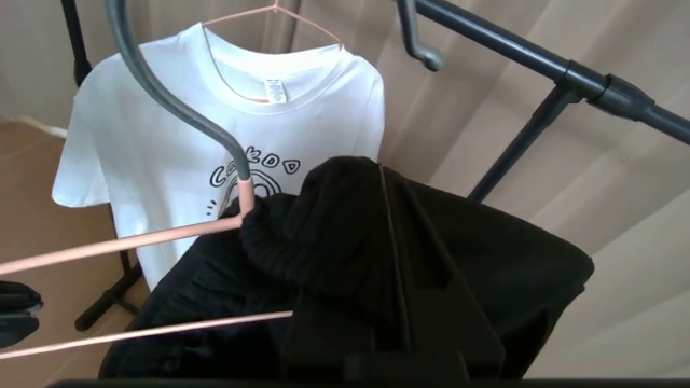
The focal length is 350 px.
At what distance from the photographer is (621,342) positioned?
2.890 feet

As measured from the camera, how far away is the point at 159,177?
21.03 inches

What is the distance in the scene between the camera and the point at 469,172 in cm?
74.3

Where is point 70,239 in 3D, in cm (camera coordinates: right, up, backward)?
(-96.0, -16.5, -120.5)

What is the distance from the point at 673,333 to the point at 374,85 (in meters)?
0.900

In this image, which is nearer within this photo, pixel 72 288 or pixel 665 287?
pixel 665 287

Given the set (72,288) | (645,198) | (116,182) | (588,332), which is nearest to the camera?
(116,182)

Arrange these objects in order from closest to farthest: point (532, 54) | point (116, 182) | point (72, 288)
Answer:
1. point (532, 54)
2. point (116, 182)
3. point (72, 288)

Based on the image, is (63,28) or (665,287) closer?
(665,287)

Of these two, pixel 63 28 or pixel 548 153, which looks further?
pixel 63 28

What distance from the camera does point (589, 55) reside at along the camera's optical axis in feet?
1.812

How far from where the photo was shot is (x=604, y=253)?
0.752m

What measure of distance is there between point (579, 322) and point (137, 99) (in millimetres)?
1088

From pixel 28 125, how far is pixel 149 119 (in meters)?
1.429

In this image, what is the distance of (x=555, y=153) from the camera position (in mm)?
671

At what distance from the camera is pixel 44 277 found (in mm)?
1112

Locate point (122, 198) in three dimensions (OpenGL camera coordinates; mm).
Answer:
(-330, -9, -514)

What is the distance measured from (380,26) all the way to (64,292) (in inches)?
48.93

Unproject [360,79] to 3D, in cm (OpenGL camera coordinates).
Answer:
(2.6, 18.4, -56.5)

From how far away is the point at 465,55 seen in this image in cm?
63.4

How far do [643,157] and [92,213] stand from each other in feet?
5.359

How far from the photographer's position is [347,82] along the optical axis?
0.560 m

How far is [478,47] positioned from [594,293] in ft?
2.127
